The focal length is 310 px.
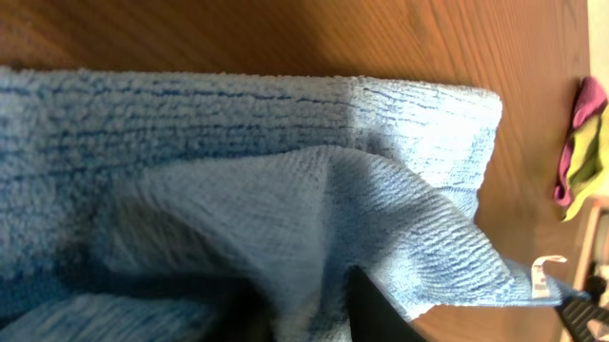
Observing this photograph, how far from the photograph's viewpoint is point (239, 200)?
0.08m

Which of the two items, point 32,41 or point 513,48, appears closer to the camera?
point 32,41

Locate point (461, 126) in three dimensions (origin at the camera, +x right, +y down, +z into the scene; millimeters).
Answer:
(91, -26, 181)

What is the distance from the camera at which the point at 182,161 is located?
0.09 metres

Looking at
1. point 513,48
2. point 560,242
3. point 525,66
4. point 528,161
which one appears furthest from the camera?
point 560,242

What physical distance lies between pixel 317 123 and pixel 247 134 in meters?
0.03

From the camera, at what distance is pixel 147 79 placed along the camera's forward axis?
77 mm

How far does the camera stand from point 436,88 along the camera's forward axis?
0.516ft

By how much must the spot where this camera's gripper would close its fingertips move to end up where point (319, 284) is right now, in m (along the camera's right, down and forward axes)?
(0.005, -0.001, -0.007)

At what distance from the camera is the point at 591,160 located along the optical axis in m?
0.50

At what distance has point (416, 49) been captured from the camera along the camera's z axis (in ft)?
0.55

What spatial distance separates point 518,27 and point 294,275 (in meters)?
0.31

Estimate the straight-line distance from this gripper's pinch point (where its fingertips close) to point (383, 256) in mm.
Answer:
30

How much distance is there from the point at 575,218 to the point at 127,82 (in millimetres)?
981

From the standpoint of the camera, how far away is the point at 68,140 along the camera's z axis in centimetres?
6.8

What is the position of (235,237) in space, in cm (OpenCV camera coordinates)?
(-1.7, 1.6, 7.5)

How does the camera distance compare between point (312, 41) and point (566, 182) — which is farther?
point (566, 182)

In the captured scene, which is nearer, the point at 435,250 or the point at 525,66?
the point at 435,250

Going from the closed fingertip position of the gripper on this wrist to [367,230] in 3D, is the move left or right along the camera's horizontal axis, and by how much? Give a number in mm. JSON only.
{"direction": "right", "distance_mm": 22}

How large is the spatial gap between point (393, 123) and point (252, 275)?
9.7cm

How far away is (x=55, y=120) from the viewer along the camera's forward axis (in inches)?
2.60

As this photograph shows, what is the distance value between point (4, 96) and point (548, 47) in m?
0.46

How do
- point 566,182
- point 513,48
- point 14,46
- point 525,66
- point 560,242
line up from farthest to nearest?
point 560,242, point 566,182, point 525,66, point 513,48, point 14,46

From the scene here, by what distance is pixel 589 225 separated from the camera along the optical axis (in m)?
1.06

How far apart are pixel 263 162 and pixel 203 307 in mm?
42

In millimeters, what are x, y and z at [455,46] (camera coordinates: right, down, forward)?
(95, -80, 196)

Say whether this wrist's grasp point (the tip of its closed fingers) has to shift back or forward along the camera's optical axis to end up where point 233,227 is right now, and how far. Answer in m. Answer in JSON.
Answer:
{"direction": "back", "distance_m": 0.019}
